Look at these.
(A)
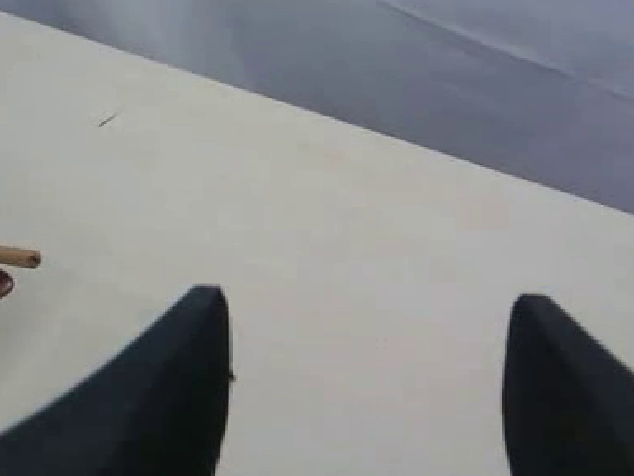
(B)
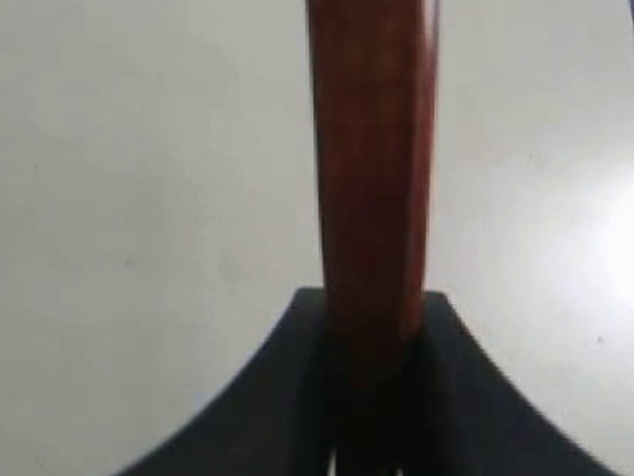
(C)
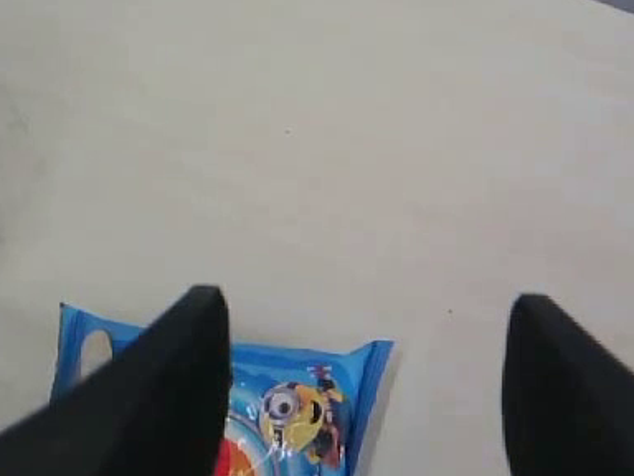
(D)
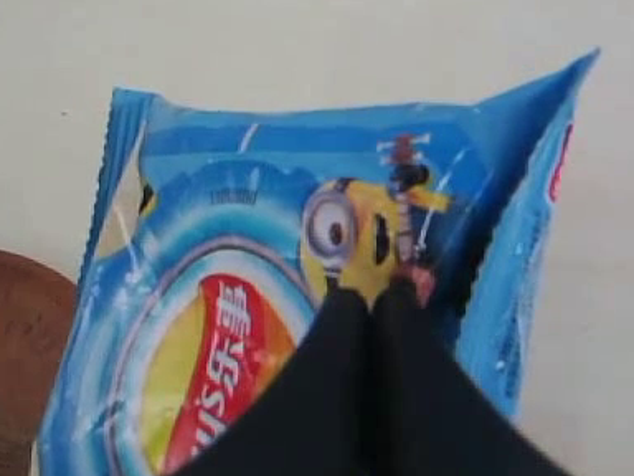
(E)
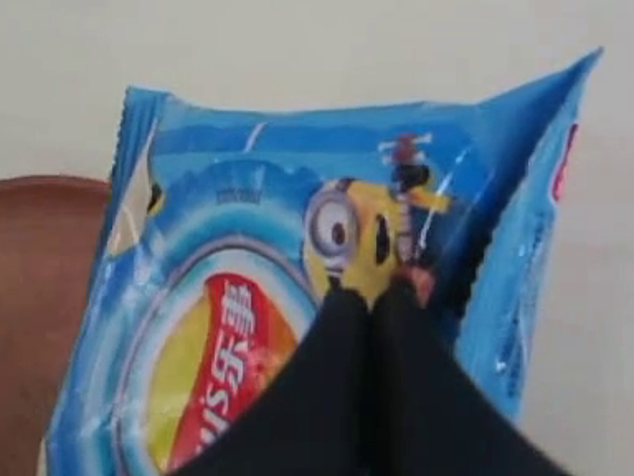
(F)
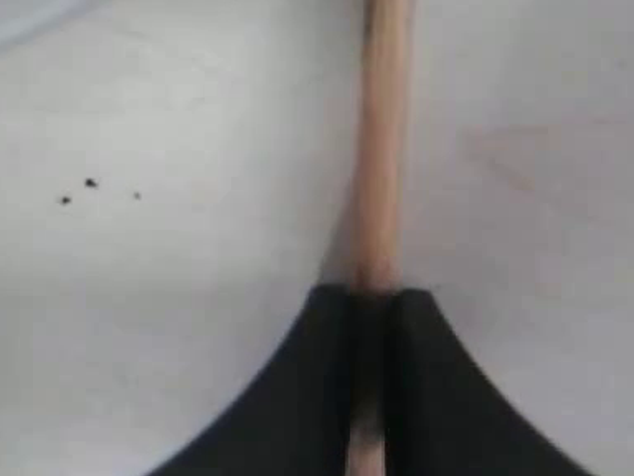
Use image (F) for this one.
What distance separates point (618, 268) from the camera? 4.7 inches
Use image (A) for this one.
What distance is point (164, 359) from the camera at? 3.7 inches
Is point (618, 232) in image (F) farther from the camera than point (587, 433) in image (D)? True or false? False
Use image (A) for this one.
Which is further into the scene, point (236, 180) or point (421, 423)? Point (236, 180)
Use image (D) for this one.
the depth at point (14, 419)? 11.2 inches
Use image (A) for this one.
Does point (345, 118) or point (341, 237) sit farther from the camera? Point (345, 118)
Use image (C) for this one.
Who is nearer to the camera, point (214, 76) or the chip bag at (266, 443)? The chip bag at (266, 443)
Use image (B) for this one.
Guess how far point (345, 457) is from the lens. 4.5 inches
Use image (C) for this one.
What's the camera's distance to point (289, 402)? 11.9 inches
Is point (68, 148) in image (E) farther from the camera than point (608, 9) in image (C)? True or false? False
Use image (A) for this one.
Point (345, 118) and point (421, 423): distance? 23.9 inches
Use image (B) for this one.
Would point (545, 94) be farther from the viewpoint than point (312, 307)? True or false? True
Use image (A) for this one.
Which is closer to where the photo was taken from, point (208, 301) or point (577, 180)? Point (208, 301)
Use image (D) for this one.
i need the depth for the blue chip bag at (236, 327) 5.6 inches
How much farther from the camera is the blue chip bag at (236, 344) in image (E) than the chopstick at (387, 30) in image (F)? 1.4 inches
